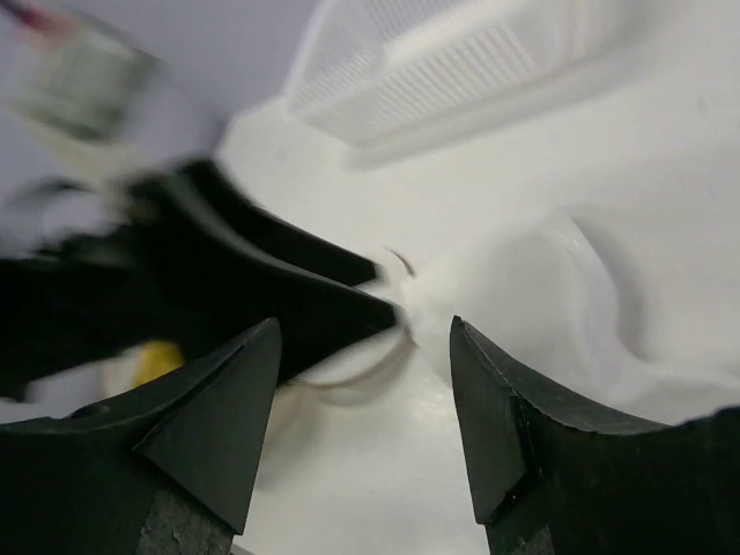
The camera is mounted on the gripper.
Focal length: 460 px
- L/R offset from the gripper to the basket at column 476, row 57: right: 9.3 cm
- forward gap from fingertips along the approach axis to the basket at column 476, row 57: 34.2 cm
